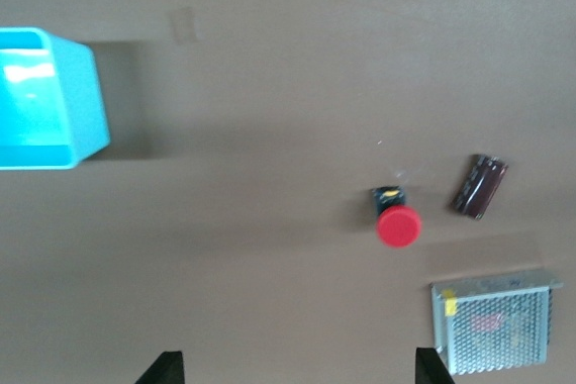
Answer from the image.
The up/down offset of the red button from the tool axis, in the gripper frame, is 4 centimetres up.
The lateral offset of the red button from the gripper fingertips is 7 centimetres right.
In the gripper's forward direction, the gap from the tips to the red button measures 18 centimetres.
